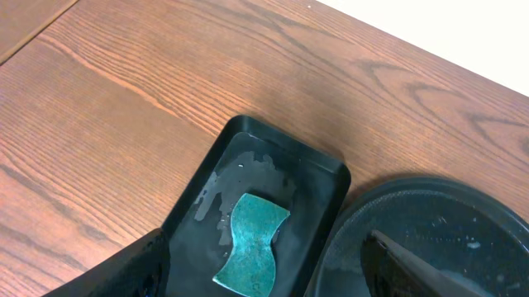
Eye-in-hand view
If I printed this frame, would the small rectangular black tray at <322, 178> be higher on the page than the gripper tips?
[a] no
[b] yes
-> b
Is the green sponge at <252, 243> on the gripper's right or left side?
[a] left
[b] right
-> a
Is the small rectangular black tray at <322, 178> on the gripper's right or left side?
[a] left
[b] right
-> b
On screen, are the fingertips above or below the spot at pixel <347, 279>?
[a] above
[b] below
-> a
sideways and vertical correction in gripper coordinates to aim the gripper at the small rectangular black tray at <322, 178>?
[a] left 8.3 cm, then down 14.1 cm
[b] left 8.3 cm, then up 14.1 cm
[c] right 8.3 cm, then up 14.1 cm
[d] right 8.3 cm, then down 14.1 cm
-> d
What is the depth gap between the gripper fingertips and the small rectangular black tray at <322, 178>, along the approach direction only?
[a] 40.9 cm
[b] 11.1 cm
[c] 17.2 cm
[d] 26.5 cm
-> d
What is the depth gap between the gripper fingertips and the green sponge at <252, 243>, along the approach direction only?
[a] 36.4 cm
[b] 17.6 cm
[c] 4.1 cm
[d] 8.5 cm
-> b
